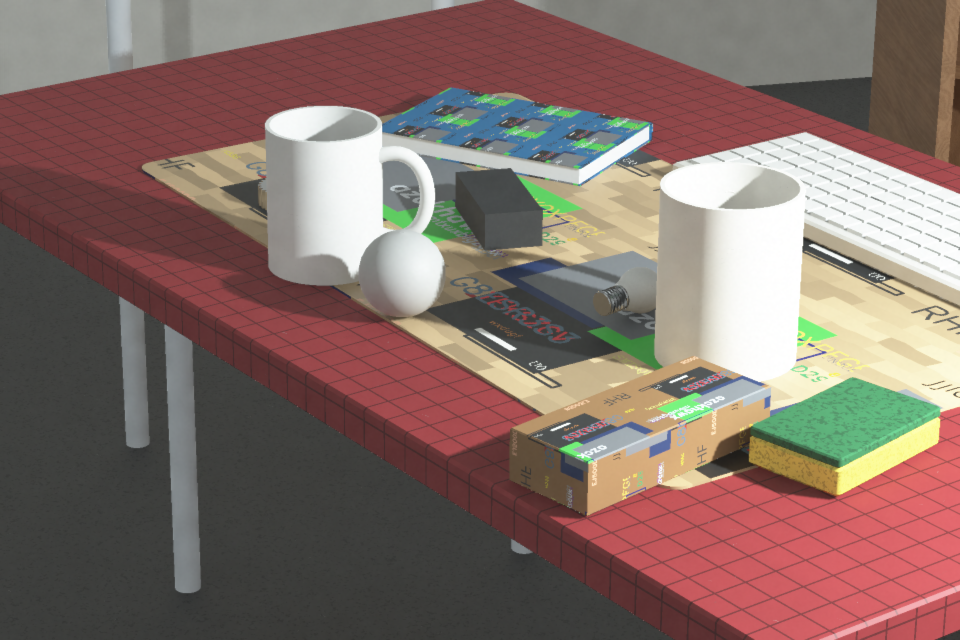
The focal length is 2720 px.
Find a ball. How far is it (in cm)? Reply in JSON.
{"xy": [402, 273], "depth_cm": 173.4}
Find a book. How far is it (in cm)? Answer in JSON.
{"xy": [516, 135], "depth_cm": 206.6}
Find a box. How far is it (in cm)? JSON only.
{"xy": [637, 434], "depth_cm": 152.5}
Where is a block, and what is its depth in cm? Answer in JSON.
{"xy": [498, 209], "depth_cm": 188.0}
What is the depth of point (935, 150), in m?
2.67
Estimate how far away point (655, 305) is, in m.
1.77
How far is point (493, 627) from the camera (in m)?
2.88
